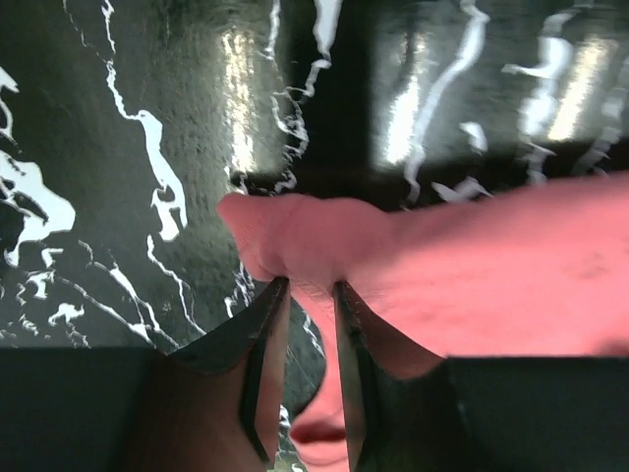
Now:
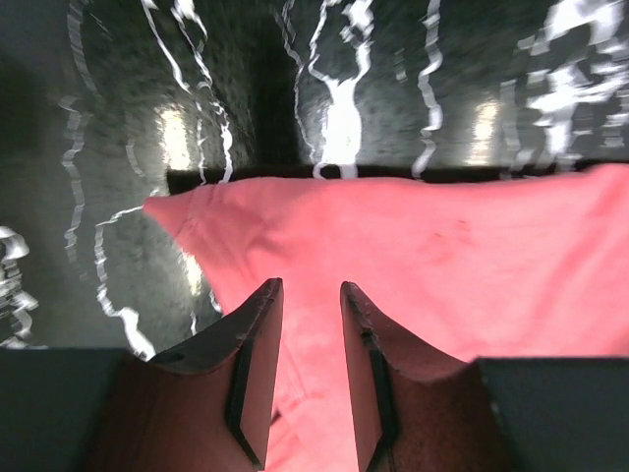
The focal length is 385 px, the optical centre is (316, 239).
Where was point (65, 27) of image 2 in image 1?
out of view
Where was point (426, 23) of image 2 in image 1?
out of view
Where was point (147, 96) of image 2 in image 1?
out of view
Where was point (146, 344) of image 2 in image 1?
[174, 177]
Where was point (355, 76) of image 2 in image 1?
out of view
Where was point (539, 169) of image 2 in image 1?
out of view
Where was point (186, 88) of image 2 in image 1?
out of view
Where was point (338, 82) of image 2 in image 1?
out of view
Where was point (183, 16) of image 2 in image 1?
out of view
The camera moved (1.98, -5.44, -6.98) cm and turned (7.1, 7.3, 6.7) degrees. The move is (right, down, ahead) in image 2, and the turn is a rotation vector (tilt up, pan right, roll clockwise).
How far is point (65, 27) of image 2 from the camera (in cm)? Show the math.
In image 1: out of view, so can't triangulate
Estimated depth ≈ 13.5 cm
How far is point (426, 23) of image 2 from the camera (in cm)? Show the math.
In image 1: out of view, so can't triangulate
Estimated depth ≈ 14.9 cm
